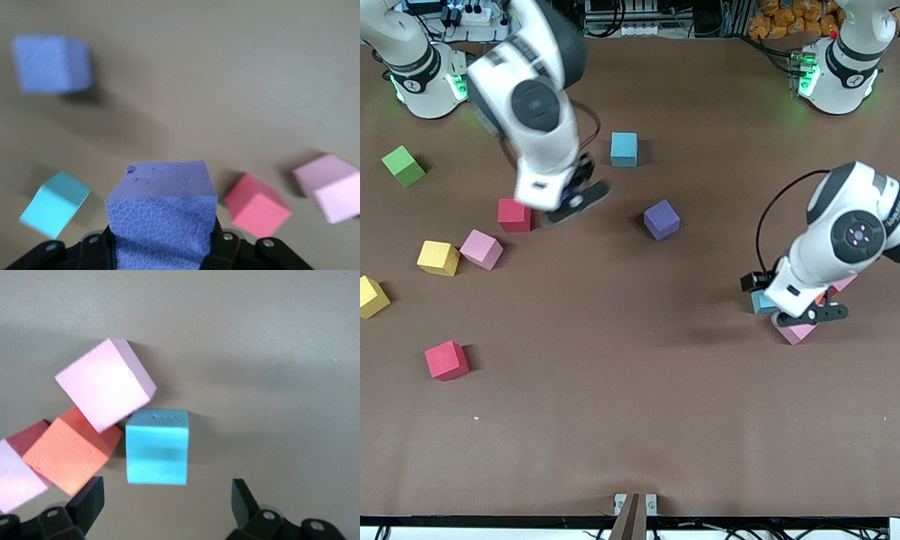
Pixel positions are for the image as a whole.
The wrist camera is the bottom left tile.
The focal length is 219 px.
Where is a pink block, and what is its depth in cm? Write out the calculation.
Pixel: (105, 383)
Opposite edges: (86, 353), (129, 414)
Span in pixels = √((129 − 86)² + (414 − 353)²) = 75 px
Real span ≈ 6.4 cm
Depth = focal length × real span / span in pixels = 219 × 6.4 / 75 = 18.7 cm
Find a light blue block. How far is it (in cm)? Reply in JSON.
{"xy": [157, 447], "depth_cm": 20.8}
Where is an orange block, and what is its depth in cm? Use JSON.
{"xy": [70, 449], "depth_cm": 20.5}
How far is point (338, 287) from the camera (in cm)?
22.5
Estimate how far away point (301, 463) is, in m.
0.283
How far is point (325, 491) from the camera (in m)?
0.296
